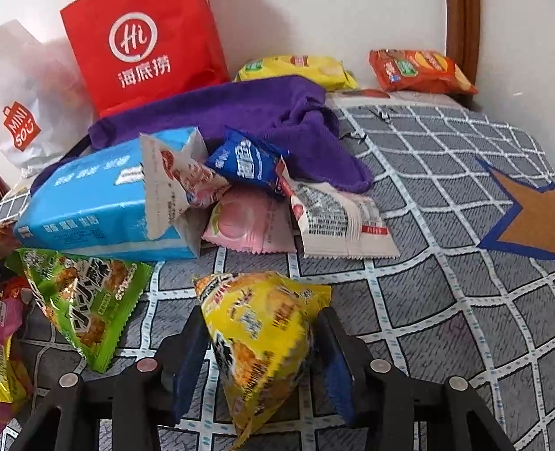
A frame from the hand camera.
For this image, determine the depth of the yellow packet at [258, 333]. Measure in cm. Maybe 7.6 cm.
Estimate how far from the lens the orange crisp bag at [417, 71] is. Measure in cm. Estimated at 36.2 cm.
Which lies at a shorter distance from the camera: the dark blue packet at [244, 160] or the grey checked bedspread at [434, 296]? It's the grey checked bedspread.
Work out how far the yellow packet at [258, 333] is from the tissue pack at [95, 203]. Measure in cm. I'd say 12.4 cm.
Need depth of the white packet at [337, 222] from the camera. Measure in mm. Depth: 139 mm.
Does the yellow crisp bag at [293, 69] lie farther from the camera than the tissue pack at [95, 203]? yes
